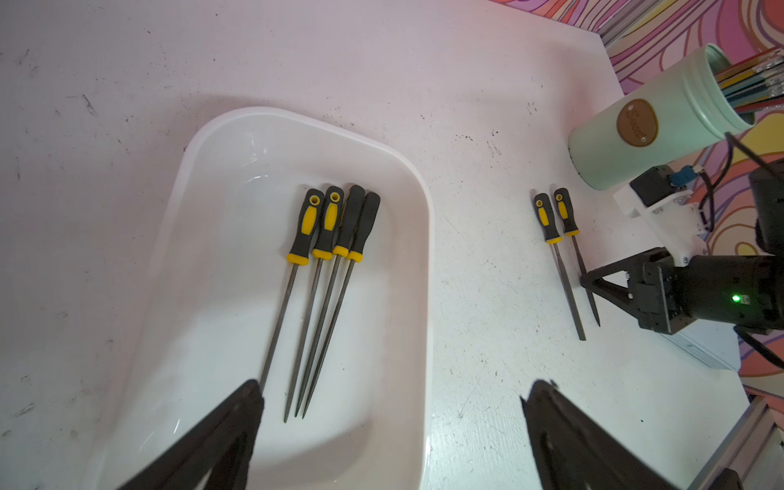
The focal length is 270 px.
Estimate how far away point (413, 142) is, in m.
0.31
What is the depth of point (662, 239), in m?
0.27
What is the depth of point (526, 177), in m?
0.37
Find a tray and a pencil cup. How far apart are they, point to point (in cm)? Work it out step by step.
Tray: at (262, 154), depth ≈ 21.4 cm
Pencil cup: at (676, 114), depth ≈ 31.8 cm
Difference across the image ≈ 43.7 cm
Depth difference = 31.8 − 21.4 = 10.4 cm
Total distance = √(difference across the image² + depth difference²) = √(43.7² + 10.4²) = 44.9 cm
